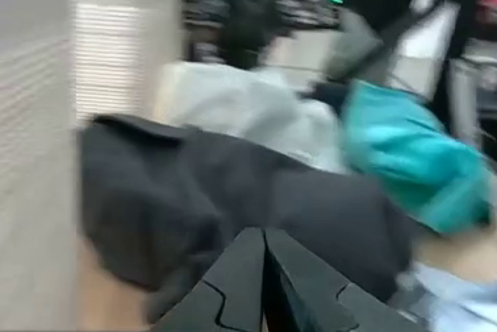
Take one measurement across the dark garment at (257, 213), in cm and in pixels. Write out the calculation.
Actual span ≈ 23.8 cm
Edge pixels: (83, 220), (397, 208)
Span in the image = √((397 − 83)² + (220 − 208)²) = 314 px
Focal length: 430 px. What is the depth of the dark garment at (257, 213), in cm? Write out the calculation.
Distance from the camera = focal length × actual span ÷ span in the image = 430 × 23.8 ÷ 314 = 32.6 cm
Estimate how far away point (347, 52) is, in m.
0.746
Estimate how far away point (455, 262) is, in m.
0.395
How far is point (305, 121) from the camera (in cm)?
50.6
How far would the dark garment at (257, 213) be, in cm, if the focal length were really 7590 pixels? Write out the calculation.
Distance from the camera = focal length × actual span ÷ span in the image = 7590 × 23.8 ÷ 314 = 575.3 cm
